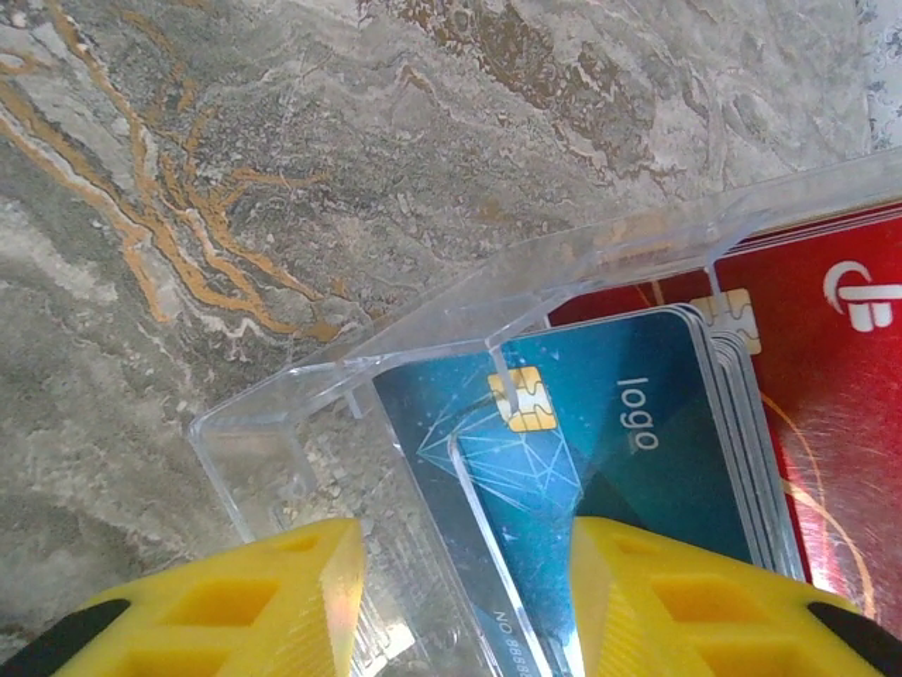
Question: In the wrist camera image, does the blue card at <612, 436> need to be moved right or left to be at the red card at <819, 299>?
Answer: Right.

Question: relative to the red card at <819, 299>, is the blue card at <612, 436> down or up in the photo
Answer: Down.

